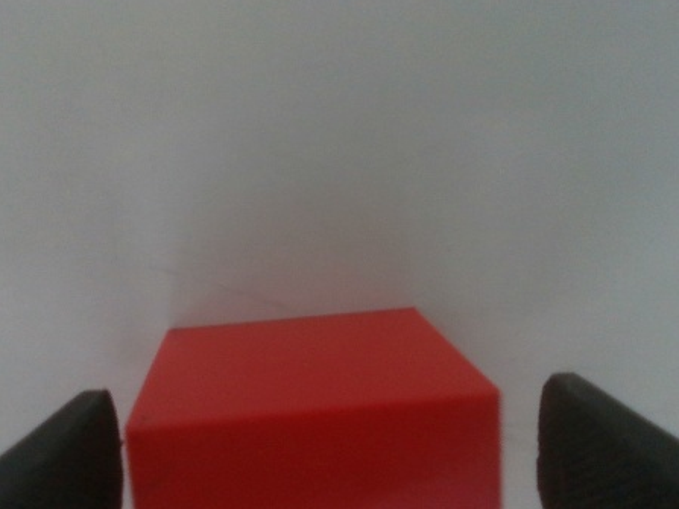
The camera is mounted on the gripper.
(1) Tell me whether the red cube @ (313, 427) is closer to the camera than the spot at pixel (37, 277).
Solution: yes
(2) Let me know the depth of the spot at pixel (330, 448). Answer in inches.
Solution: 3.9
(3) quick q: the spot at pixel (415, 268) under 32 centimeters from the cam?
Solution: yes
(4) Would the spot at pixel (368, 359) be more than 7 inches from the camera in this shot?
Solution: no
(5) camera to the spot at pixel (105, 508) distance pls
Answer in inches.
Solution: 4.2
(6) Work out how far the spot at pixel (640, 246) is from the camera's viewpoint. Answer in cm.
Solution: 15.8
